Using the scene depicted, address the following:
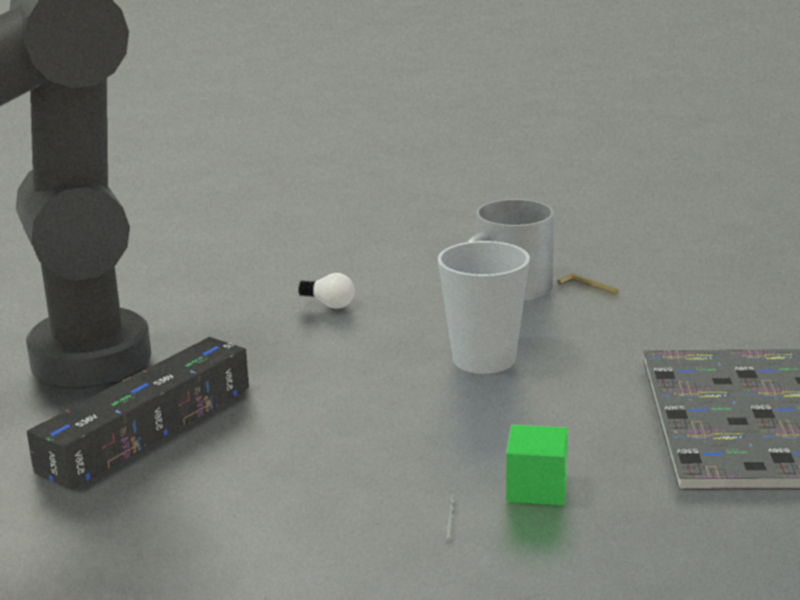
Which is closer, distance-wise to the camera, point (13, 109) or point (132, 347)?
point (132, 347)

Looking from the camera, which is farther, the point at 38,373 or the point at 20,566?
the point at 38,373

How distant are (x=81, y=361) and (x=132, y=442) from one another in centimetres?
13.3

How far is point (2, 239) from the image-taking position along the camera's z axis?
1560 mm

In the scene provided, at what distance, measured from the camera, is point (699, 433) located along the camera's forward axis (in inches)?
42.67

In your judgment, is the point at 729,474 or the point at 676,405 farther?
the point at 676,405

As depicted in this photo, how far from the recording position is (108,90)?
215.3 cm

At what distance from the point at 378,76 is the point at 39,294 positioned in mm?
914

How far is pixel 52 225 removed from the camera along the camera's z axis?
115.0 centimetres

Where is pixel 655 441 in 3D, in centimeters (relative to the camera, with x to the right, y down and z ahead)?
(20.7, 11.5, 109.6)

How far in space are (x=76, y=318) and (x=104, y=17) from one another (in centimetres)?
27.1

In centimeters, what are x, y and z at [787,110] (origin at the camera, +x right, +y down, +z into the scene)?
(55.4, -27.1, 193.6)

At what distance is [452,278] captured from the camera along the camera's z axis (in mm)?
1178

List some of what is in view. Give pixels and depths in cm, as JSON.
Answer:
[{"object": "cube", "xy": [536, 465], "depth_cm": 100.2}, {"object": "hex key", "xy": [587, 282], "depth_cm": 138.7}]

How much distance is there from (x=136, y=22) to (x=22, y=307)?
4.423 feet

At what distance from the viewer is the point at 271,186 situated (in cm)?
170.2

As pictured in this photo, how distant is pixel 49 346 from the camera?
3.980 feet

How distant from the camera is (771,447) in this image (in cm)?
106.1
